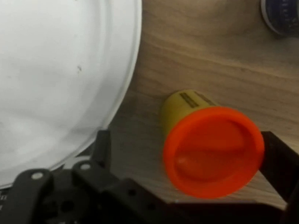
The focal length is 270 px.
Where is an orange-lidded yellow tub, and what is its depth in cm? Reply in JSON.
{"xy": [214, 151], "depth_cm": 14.3}
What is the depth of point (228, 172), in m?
0.144
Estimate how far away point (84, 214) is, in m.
0.115
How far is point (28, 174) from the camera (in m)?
0.106
